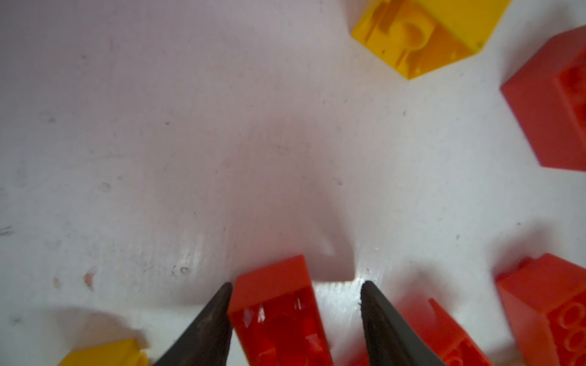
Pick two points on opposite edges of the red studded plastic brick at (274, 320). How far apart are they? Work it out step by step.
Physical span ≈ 3.2 cm
Edge pixels: (236, 331), (317, 309)
Span in pixels = √((317 − 236)² + (331 − 309)²) = 84 px
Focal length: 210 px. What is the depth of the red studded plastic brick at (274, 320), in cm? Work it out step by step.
Distance from the camera = focal length × physical span ÷ span in pixels = 210 × 3.2 ÷ 84 = 8.0 cm
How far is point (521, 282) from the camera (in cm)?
10.5
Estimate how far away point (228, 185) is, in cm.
8.7
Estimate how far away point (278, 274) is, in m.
0.089
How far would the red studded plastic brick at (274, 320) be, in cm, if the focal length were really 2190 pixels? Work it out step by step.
Distance from the camera = focal length × physical span ÷ span in pixels = 2190 × 3.2 ÷ 84 = 83.4 cm
